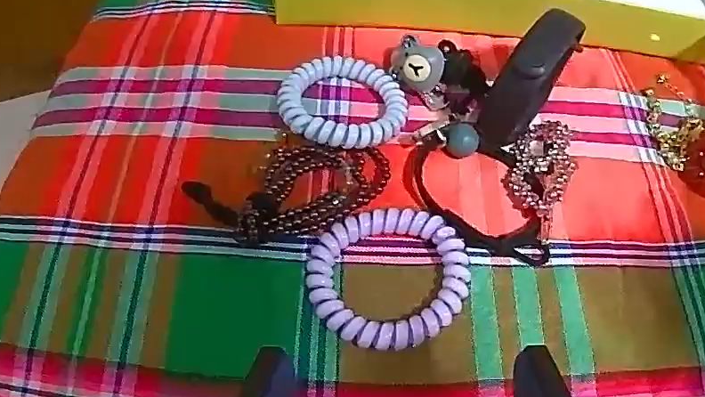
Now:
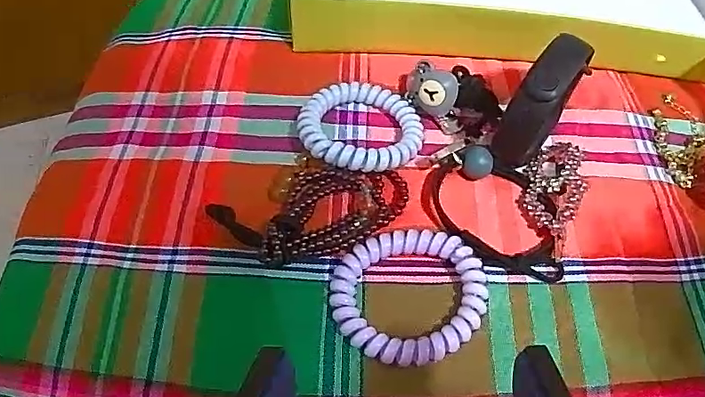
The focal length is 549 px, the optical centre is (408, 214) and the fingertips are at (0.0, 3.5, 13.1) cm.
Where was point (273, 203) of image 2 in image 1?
[251, 180]
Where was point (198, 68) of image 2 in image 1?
[179, 41]
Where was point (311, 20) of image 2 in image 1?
out of view
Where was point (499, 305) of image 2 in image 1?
[482, 288]
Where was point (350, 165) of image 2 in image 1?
[330, 141]
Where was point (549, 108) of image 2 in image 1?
[538, 85]
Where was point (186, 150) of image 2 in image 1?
[164, 126]
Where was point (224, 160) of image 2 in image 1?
[203, 136]
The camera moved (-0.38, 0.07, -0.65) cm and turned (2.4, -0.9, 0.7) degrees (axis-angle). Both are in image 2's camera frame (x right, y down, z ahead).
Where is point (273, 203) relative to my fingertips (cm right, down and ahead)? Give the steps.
Same point in image 1: (251, 180)
Lens distortion: too large to triangulate
Estimated depth: about 20.8 cm
Right of the camera = (x - centre x) * depth / focal length = (273 - 408) * 20.8 / 549 = -5.1 cm
Down from the camera = (y - centre y) * depth / focal length = (203 - 214) * 20.8 / 549 = -0.4 cm
Offset = (right, down, depth) - fingertips = (-5.1, -0.4, 20.8) - (0.0, 3.5, 13.1) = (-5.1, -3.9, 7.7) cm
Would the fingertips close on that exact spot? no
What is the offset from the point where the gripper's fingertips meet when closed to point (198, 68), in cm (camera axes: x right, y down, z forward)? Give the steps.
Same point in image 1: (179, 41)
Lens distortion: too large to triangulate
Estimated depth: about 25.0 cm
Right of the camera: about -10.4 cm
Down from the camera: about -7.2 cm
Offset = (right, down, depth) - fingertips = (-10.4, -7.2, 25.0) - (0.0, 3.5, 13.1) = (-10.4, -10.7, 11.9) cm
Would the fingertips close on that exact spot? no
